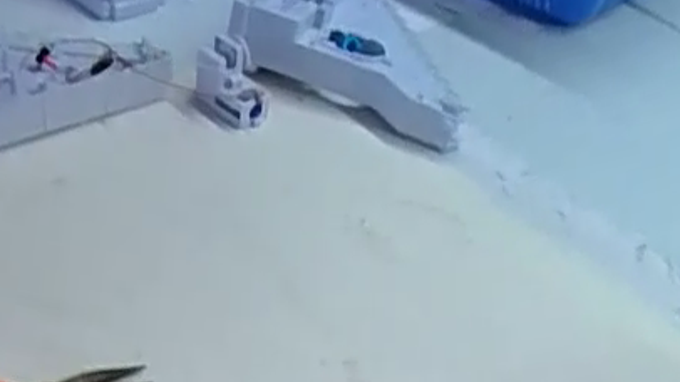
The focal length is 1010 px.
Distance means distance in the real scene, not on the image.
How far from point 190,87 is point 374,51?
11.7 cm

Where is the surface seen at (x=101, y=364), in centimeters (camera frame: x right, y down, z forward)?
(-10.5, 7.7, 43.5)

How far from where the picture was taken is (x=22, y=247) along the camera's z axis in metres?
0.50

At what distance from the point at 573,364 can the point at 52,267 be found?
0.836ft

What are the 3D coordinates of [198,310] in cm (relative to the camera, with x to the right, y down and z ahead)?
(-6.8, 5.8, 47.9)

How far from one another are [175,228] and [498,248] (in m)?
0.17

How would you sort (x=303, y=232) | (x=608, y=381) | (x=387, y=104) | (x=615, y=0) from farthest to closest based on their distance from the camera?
(x=615, y=0), (x=387, y=104), (x=303, y=232), (x=608, y=381)

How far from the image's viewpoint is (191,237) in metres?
0.52

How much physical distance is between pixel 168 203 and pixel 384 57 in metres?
0.17

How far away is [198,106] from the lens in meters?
0.59

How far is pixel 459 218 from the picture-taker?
56.6 cm

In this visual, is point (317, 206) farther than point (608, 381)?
Yes

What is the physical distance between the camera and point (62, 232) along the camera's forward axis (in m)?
0.51

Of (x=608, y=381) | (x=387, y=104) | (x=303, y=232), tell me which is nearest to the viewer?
(x=608, y=381)

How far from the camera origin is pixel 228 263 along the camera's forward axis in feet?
1.67

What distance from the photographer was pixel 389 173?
58.0 centimetres

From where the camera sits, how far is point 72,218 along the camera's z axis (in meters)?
0.52

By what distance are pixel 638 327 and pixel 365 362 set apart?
0.464ft

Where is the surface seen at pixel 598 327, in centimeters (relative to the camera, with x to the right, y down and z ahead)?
(12.5, 6.7, 51.0)

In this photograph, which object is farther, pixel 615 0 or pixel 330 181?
pixel 615 0

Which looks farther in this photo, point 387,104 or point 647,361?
point 387,104

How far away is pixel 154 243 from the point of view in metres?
0.51

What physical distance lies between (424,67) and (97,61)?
206mm
